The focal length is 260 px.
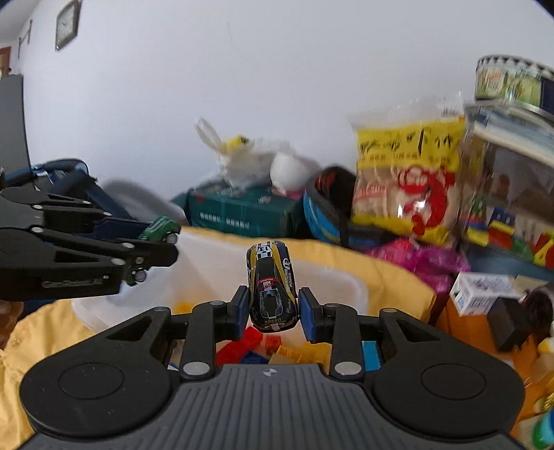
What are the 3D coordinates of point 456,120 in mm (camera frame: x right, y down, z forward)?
(355, -219, 377)

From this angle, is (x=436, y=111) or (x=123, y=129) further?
(x=123, y=129)

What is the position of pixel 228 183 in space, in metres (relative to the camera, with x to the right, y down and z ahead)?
(-0.117, -0.125, 0.644)

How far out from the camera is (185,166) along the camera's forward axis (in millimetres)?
823

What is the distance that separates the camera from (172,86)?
0.70m

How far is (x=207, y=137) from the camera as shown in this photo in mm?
480

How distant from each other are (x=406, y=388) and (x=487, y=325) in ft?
1.07

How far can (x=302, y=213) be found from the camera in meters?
0.56

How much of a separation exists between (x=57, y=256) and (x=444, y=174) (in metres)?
0.51

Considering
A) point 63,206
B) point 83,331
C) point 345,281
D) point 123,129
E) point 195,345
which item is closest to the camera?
point 195,345

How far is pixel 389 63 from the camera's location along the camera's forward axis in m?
0.44

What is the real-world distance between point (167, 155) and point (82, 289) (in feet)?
2.75

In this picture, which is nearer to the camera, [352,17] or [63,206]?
[63,206]

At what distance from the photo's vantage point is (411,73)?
0.42 meters

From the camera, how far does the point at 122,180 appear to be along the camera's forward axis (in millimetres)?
983

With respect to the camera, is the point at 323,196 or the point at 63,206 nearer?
the point at 63,206

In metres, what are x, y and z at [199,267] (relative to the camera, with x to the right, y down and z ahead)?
(-0.103, 0.048, 0.342)

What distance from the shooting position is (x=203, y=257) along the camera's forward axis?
333 mm

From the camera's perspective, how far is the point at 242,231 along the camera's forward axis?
1.891 ft

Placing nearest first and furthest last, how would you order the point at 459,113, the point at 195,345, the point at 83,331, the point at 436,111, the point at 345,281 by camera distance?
the point at 195,345 → the point at 345,281 → the point at 83,331 → the point at 459,113 → the point at 436,111

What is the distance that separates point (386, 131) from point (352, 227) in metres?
0.23

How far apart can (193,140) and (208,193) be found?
277 mm

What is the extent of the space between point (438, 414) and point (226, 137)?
0.77 m
